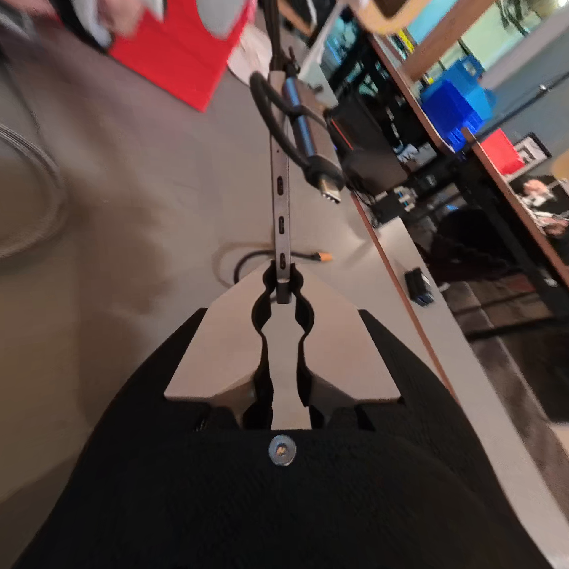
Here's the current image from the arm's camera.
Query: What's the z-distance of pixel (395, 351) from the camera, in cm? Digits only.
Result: 7.7
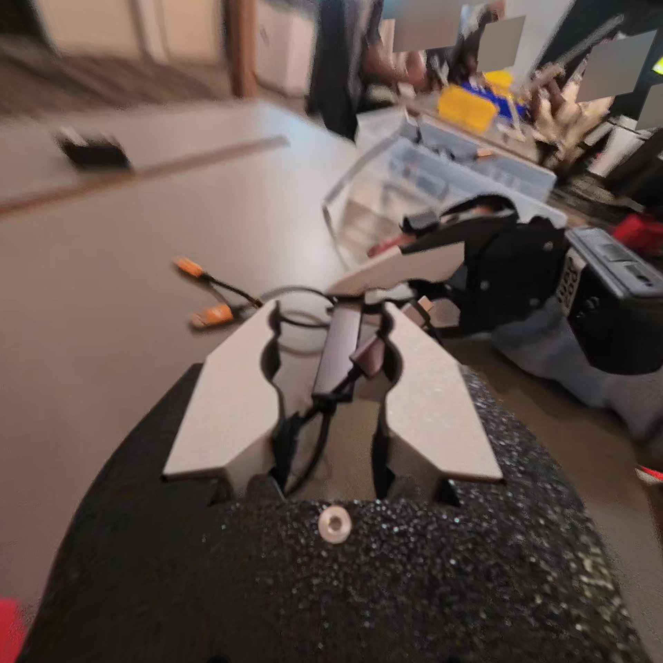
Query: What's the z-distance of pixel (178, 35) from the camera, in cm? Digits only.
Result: 335.8
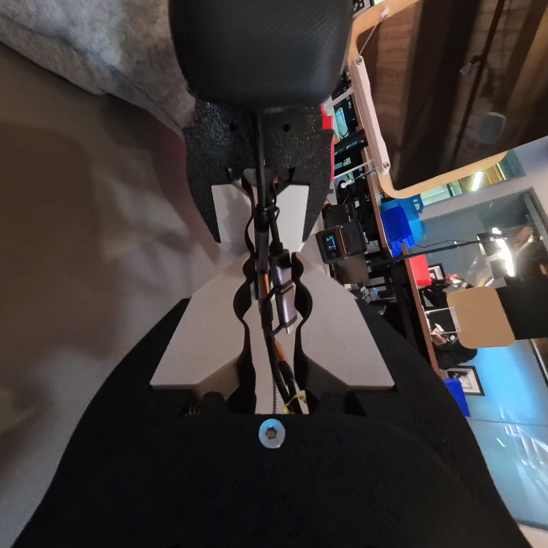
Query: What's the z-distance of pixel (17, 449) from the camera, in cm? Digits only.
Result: 10.2
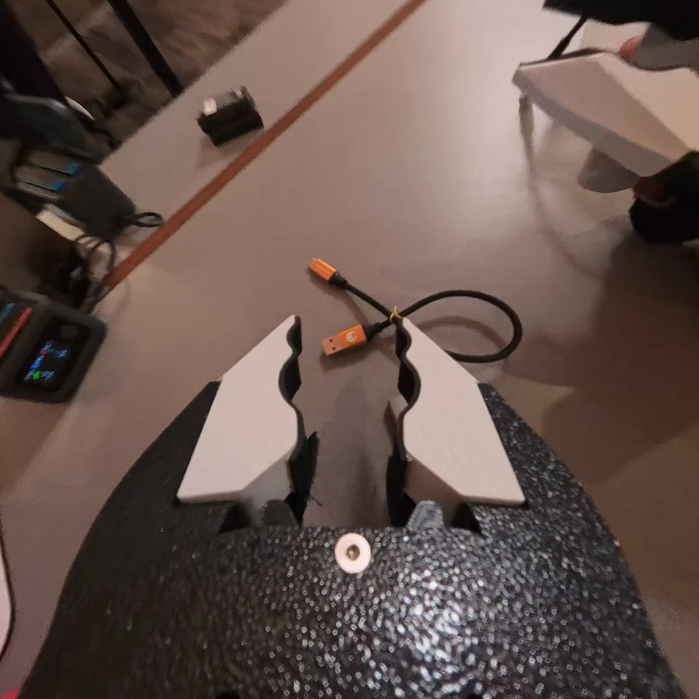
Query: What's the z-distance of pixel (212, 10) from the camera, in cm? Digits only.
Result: 196.5
